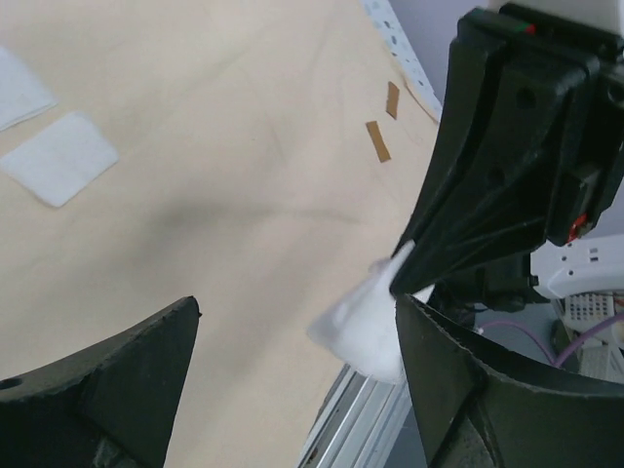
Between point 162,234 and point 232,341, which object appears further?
point 232,341

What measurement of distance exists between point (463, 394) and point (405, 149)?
0.534m

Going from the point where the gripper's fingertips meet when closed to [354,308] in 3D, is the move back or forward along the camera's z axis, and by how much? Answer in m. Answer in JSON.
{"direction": "forward", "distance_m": 0.042}

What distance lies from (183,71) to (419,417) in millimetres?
359

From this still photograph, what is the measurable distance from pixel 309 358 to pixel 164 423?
0.301 metres

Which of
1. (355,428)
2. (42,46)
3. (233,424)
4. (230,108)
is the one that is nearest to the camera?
(42,46)

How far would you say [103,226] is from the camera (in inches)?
11.54

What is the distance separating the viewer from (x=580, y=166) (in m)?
0.151

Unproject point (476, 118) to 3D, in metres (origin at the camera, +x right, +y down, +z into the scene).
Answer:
(0.064, -0.048, 0.153)

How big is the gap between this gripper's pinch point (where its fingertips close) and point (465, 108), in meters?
0.103

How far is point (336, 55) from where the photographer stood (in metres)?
0.511

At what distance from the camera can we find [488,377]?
7.3 centimetres

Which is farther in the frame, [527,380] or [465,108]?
[465,108]

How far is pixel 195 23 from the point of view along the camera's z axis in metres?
0.375

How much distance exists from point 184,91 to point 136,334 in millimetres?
313

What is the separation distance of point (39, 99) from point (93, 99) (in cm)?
3.6

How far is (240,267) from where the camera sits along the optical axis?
36.6 cm

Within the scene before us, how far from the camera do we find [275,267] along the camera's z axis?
392 millimetres

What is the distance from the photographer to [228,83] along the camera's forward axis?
390mm

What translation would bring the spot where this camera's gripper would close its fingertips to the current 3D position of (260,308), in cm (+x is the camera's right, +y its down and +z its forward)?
(-4.8, 4.6, 22.5)

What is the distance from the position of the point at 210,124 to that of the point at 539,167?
0.993 ft

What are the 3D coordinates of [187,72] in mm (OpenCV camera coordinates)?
(-125, -157, 361)

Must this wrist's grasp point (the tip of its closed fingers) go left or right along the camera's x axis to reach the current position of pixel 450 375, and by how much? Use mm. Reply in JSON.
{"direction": "right", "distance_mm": 40}

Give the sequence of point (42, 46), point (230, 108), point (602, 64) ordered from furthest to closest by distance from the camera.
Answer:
point (230, 108) > point (42, 46) > point (602, 64)

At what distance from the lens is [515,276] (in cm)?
47.2

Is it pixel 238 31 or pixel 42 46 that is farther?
pixel 238 31

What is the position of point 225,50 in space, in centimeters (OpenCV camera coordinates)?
(-9.7, -19.5, 39.3)
